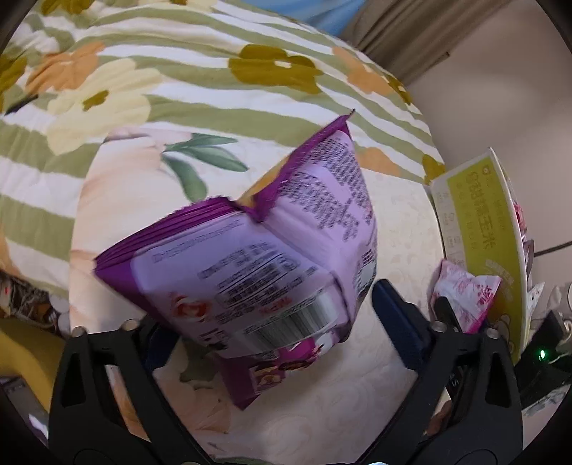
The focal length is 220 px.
Based on this photo, what's the distance between pixel (126, 200) and the purple snack packet at (257, 272) in cm? Digits only. Answer: 10.5
what is distance of the floral bedspread at (150, 89) to the camera
[cm] Digits only. Answer: 32.6
Seen from the camera, which is farther off, the purple snack packet at (257, 272) or pixel (238, 93)? Answer: pixel (238, 93)
